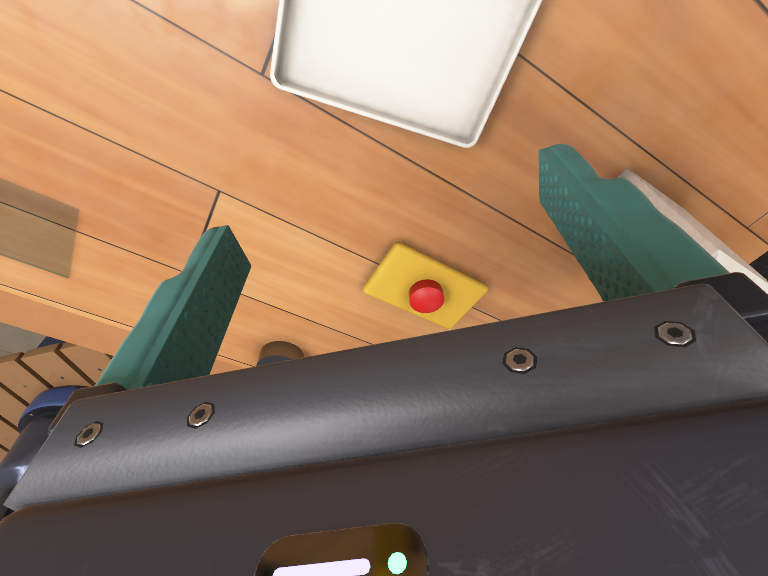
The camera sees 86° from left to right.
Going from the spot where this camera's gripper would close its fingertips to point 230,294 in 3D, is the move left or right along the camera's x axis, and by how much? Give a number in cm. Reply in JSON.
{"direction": "left", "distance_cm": 5.2}

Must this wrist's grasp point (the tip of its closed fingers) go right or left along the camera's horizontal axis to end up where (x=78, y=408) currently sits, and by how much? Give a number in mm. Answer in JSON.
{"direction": "left", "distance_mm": 55}

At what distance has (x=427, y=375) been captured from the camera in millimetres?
61

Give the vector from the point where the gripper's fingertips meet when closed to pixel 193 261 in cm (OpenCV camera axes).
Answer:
(-6.1, 1.9, -1.5)

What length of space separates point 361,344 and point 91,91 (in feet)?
1.258

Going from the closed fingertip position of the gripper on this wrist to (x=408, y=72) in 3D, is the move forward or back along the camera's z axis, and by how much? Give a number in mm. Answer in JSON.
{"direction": "forward", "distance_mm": 190}

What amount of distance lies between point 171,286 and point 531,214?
384 millimetres

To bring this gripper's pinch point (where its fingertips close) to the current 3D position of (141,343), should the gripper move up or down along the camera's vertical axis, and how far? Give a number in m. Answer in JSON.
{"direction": "down", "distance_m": 0.042}

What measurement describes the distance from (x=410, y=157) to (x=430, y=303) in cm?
16.2

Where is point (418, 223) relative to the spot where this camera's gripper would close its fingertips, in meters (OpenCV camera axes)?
(0.037, -0.041, 0.286)

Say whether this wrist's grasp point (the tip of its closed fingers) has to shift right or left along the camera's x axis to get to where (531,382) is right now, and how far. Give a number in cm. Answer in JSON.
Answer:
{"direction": "right", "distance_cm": 2.1}

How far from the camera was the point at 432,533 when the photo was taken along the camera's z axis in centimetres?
4.4

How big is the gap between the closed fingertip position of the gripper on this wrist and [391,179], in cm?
26.6

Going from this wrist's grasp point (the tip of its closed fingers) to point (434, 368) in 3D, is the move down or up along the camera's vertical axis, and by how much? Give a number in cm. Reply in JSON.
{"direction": "down", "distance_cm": 3.9}

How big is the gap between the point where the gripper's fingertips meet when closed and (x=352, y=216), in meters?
0.285

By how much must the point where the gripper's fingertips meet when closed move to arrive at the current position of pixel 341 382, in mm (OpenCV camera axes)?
(-6, 42, -86)

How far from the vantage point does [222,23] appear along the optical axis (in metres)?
0.319

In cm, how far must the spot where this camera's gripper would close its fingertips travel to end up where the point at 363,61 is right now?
24.1

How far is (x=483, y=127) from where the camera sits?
35.5 cm

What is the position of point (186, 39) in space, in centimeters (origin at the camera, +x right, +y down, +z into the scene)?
(-15.5, -19.5, 32.5)
